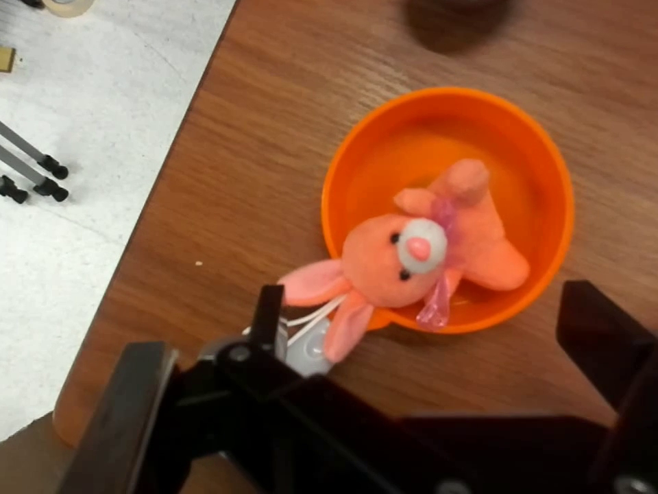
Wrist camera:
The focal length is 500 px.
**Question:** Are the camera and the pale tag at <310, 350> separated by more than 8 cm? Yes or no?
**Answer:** yes

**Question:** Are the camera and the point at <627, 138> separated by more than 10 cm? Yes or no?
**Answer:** yes

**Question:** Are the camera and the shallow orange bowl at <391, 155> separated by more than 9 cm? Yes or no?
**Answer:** yes

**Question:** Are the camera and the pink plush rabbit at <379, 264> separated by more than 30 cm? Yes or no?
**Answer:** no

